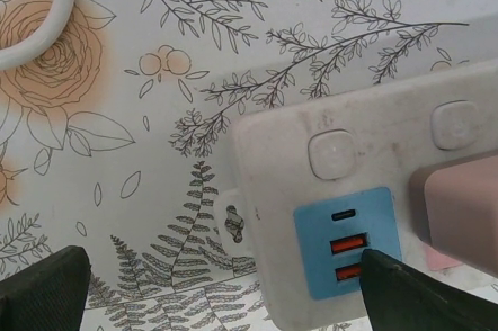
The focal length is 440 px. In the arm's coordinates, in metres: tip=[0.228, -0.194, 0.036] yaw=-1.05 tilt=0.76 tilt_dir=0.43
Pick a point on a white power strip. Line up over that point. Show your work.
White power strip: at (364, 139)
Where the gripper would land: (217, 240)
Error right in the image ≈ 0.047 m
Error up in the image ≈ 0.039 m
Image right, in the arm's axes = (cos(yaw), sin(yaw)) = (cos(-1.05), sin(-1.05)) = (0.498, -0.867)
Image up, in the arm's axes = (-sin(yaw), cos(yaw)) = (0.867, 0.498)
Move = error right × image right + error up × image up = 0.047 × (0.498, -0.867) + 0.039 × (0.867, 0.498) = (0.057, -0.021) m
Target = tip + move = (0.228, -0.194) + (0.057, -0.021) = (0.285, -0.215) m
Distance to move = √(0.057² + (-0.021)²) = 0.061 m
Already lined up (within 0.02 m)? 0.061 ≥ 0.02, so no
